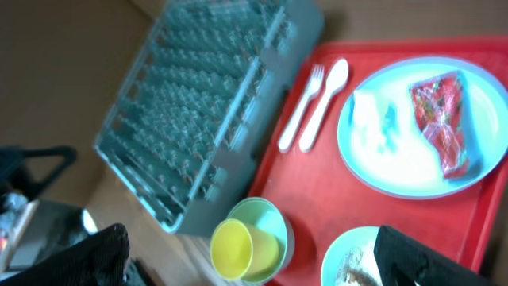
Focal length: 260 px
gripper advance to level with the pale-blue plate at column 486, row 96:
21.4cm
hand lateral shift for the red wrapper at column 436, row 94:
23.3cm right
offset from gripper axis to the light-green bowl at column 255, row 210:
0.4cm right, 20.1cm down
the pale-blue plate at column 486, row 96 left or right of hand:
right
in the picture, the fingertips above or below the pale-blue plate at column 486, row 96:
below
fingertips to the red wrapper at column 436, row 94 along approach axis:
24.9cm
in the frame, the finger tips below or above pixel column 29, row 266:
above
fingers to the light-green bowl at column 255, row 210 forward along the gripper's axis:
26.0cm
